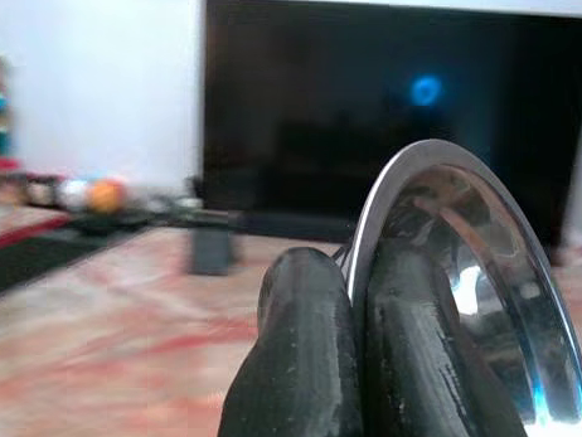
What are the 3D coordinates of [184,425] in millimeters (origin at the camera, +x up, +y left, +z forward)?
(-150, 77, 368)

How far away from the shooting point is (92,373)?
43.4 centimetres

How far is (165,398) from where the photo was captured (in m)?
0.401

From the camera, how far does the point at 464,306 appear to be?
0.610 feet

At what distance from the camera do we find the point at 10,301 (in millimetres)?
580

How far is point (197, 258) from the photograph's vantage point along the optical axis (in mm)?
711

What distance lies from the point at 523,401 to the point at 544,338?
2.5 cm

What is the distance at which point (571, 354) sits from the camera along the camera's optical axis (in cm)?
18.4

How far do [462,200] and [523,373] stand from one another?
0.075 metres

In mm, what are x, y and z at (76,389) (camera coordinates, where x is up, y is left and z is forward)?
(-137, 171, 408)

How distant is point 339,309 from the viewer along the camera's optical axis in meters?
0.074

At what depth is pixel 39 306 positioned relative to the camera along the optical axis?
0.567 metres

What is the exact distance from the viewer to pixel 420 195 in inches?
5.94

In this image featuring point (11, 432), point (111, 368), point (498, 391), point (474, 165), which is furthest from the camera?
point (111, 368)

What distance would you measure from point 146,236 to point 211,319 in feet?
1.245

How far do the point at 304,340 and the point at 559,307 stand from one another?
0.155 m

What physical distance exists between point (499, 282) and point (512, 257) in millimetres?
11

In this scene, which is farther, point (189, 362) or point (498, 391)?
point (189, 362)

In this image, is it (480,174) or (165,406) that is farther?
(165,406)

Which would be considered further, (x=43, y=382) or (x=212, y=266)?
(x=212, y=266)

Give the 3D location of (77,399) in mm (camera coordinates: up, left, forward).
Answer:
(-140, 164, 394)

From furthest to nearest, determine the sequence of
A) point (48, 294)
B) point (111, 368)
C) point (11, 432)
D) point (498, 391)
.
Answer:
point (48, 294) → point (111, 368) → point (11, 432) → point (498, 391)

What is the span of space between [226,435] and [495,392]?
0.033 m
